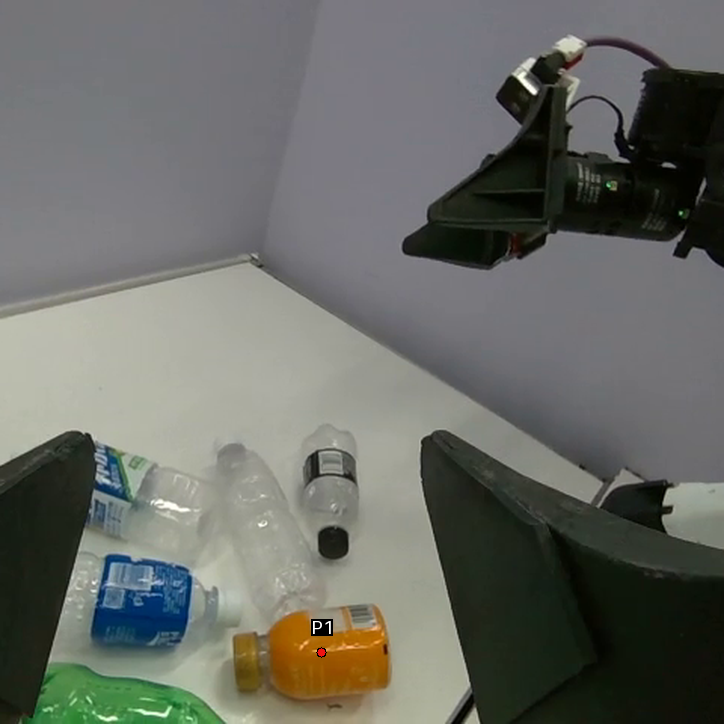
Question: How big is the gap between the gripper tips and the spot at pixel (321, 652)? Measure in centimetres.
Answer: 35.2

